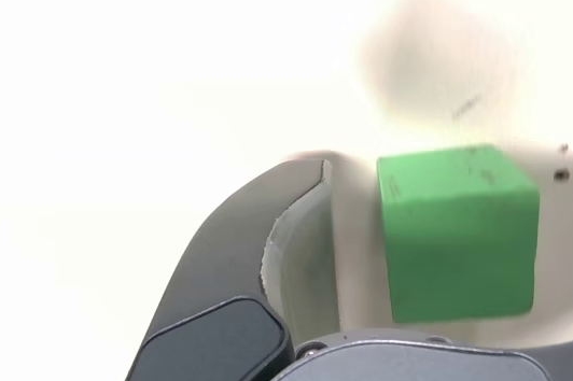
open gripper how much for the matte green cube located at (x=458, y=207)?
(A) 0.019 m
(B) 0.040 m
(C) 0.009 m
=> (B) 0.040 m
Estimate how far from the lens the matte green cube located at (x=458, y=207) is.
(A) 0.210 m
(B) 0.111 m
=> (B) 0.111 m
